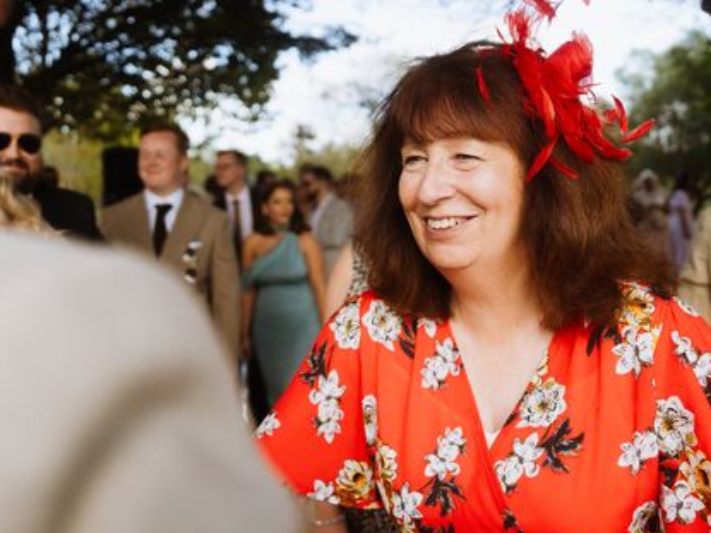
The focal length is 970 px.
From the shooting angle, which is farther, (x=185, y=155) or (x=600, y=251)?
(x=185, y=155)

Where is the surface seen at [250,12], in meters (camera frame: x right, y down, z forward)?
(-1.08, -2.62, 9.92)

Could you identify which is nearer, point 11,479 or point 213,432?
point 11,479

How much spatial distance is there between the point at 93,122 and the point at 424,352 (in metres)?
12.5

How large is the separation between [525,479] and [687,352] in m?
0.37

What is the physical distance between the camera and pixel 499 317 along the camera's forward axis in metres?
2.01

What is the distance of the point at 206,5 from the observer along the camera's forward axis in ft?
34.4

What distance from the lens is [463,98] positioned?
2.01 m

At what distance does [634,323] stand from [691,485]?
1.00ft

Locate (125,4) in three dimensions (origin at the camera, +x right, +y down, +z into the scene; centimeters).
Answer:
(-258, -295, 1078)

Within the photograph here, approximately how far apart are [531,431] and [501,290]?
1.12 ft

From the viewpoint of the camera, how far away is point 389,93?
7.15ft

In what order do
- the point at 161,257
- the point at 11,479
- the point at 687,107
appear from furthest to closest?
the point at 687,107 → the point at 161,257 → the point at 11,479

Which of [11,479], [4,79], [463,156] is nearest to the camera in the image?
[11,479]

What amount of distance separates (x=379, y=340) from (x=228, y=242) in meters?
3.14

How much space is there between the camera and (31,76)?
11120 millimetres

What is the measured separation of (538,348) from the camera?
6.35 feet

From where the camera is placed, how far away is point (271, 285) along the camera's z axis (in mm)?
5872

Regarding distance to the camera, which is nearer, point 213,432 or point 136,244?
point 213,432

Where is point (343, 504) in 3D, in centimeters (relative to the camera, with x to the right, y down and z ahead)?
(-2, 49, 199)

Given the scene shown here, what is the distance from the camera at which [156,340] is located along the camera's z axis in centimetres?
40

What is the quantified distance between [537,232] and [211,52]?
9864 millimetres

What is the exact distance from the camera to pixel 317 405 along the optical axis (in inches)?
77.5
